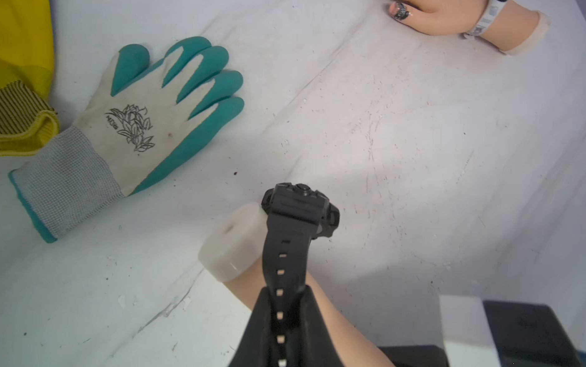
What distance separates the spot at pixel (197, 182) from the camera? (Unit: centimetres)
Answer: That's 21.5cm.
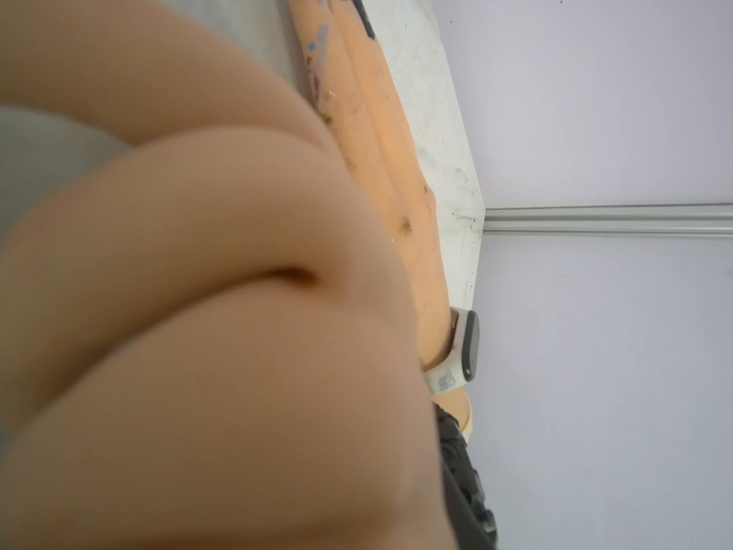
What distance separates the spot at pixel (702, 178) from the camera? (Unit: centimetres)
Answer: That's 35.9cm.
